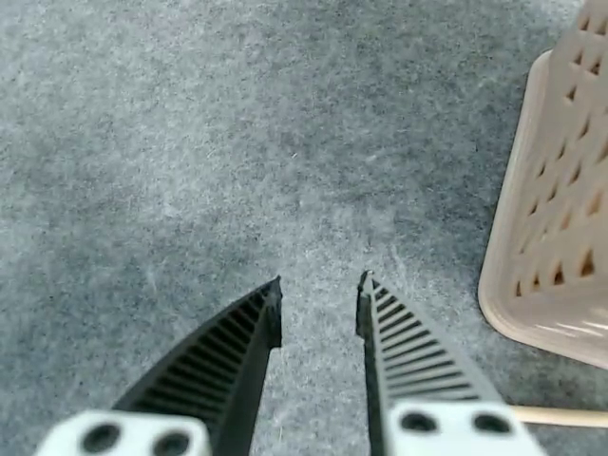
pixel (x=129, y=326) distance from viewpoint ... 19.6 cm.
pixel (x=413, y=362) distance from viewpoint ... 9.3 cm.
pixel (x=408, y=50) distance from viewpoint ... 22.6 cm.
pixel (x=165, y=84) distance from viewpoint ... 23.5 cm.
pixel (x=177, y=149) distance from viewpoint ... 22.2 cm.
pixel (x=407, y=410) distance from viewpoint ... 7.8 cm.
